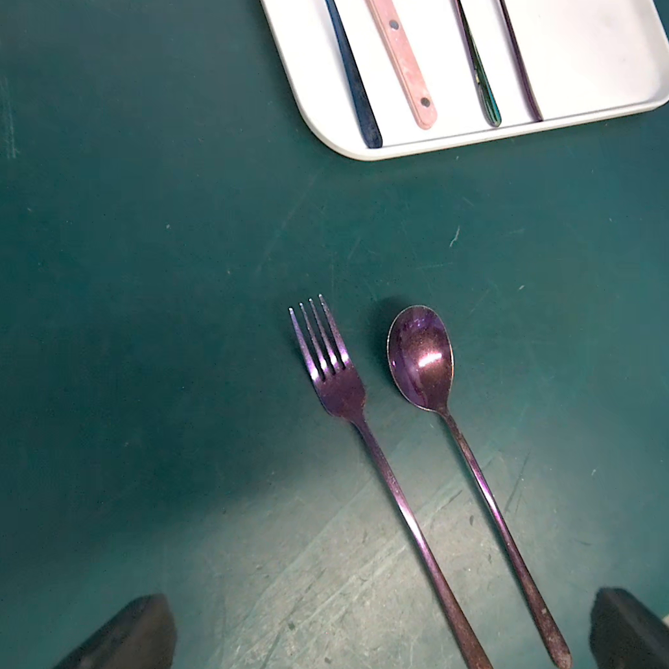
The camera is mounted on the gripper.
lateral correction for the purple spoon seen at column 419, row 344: 0.02 meters to the right
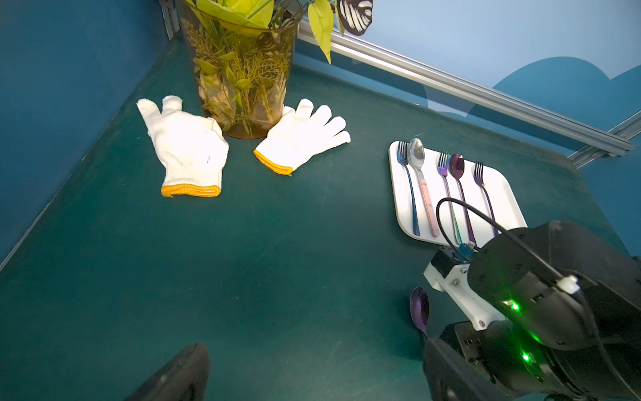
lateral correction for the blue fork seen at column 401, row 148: 0.17 meters to the right
